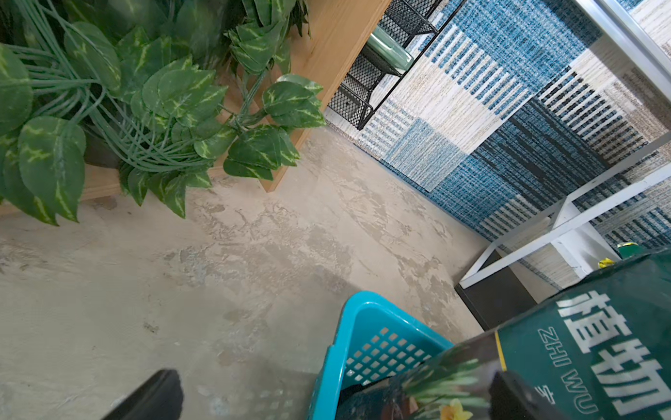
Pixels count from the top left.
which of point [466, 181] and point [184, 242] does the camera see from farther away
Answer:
Point [466, 181].
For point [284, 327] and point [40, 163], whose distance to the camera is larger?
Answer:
Point [284, 327].
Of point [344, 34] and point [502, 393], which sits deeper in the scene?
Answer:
Point [344, 34].
